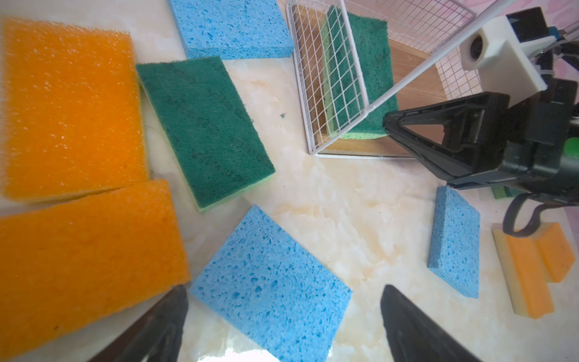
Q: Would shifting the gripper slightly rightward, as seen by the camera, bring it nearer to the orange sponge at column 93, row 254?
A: No.
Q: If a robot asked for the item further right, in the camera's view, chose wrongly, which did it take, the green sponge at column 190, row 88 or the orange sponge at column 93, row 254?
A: The orange sponge.
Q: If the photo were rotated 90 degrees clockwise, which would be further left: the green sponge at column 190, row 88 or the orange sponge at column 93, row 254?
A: The orange sponge.
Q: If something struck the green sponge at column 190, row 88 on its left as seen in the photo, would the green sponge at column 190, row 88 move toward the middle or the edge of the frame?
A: The middle.
